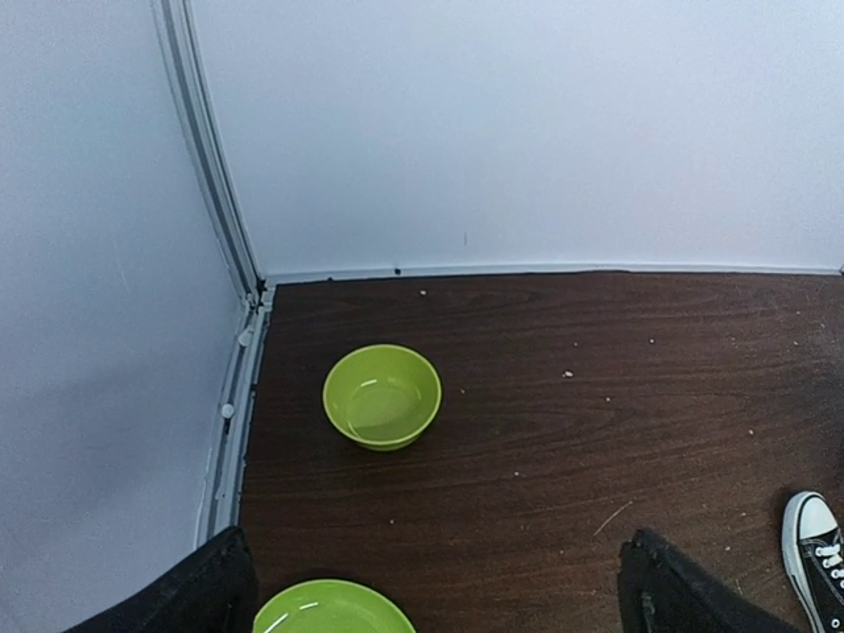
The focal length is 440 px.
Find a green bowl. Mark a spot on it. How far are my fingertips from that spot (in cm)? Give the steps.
Where the fingertips would meet: pixel (437, 559), depth ≈ 9.3 cm
Green bowl: pixel (383, 392), depth ≈ 46.2 cm
Forward = object depth - fingertip depth = 46.2 - 9.3 = 36.9 cm
Right of the fingertips ≈ -5.4 cm
Down from the fingertips ≈ 1.2 cm
Total distance = √(forward² + right² + down²) = √(36.9² + (-5.4)² + 1.2²) = 37.3 cm
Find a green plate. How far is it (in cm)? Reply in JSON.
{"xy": [318, 605], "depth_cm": 32.0}
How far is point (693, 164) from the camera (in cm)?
51.6
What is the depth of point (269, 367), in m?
0.498
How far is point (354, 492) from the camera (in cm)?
40.4
